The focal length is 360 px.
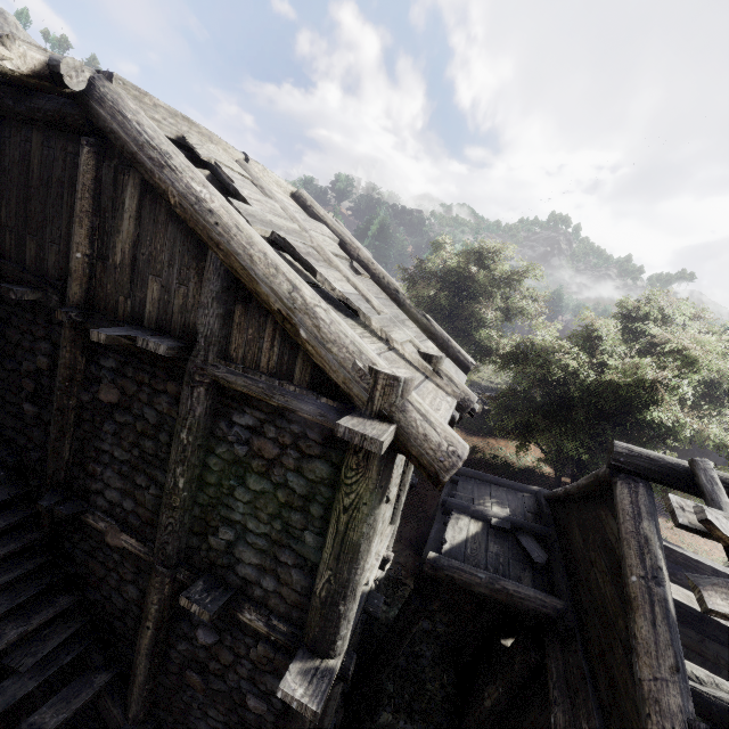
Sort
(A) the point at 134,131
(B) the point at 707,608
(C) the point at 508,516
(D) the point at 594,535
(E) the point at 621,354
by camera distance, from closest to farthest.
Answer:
(B) the point at 707,608 < (A) the point at 134,131 < (D) the point at 594,535 < (C) the point at 508,516 < (E) the point at 621,354

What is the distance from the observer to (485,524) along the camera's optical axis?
8.24 meters

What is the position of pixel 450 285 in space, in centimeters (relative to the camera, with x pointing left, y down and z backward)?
(-476, -438, -2019)

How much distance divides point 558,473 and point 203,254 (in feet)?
39.8

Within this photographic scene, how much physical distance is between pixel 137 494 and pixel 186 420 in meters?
1.62

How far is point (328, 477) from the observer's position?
13.9 feet

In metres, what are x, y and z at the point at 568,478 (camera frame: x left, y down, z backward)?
(-9.22, 5.16, -16.44)

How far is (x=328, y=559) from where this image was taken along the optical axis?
4113 mm

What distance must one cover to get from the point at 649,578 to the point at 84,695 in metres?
7.70

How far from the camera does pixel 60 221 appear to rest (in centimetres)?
528

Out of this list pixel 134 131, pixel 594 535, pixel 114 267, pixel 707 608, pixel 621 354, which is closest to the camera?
pixel 707 608

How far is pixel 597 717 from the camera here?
423 centimetres

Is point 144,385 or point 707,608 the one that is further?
point 144,385

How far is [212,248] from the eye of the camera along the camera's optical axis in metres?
4.36

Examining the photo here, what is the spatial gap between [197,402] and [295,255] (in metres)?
2.22

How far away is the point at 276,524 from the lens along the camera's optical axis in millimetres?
4500

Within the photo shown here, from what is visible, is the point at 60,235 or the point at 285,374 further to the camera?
the point at 60,235

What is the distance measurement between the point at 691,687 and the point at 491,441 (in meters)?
13.8

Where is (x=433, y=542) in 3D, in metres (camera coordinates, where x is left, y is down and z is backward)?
(-1.46, 3.77, -7.71)

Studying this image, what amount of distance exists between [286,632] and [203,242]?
4919mm

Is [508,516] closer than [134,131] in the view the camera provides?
No

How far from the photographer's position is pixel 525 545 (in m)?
7.41

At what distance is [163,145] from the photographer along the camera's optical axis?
4.55m
